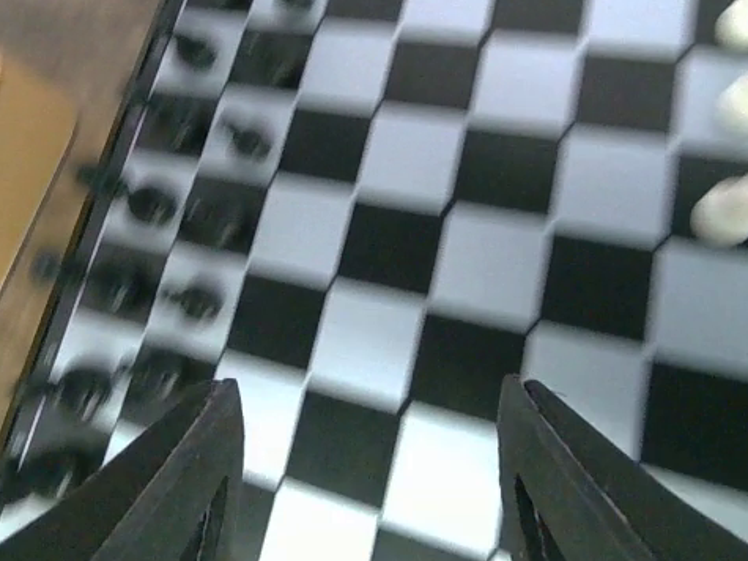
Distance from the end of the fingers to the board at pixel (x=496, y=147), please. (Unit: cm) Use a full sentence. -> From the fingertips, the distance to the board at pixel (x=496, y=147) comes to 12.6 centimetres.
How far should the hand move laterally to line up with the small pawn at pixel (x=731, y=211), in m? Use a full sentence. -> With respect to the gripper tips, the lateral displacement of the small pawn at pixel (x=731, y=211) is 0.099 metres to the right.
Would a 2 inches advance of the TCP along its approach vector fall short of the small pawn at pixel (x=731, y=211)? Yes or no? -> yes
